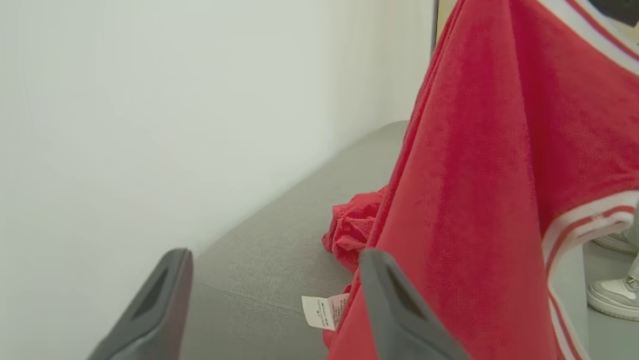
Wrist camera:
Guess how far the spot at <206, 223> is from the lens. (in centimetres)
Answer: Approx. 72.7 centimetres
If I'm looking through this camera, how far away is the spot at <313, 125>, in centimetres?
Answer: Approx. 101.9 centimetres
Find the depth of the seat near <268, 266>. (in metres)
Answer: Approx. 0.590 metres
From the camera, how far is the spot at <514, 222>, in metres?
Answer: Approx. 0.232 metres
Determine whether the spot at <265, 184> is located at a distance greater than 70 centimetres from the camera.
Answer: Yes
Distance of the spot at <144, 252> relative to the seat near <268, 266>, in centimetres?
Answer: Approx. 19.0 centimetres
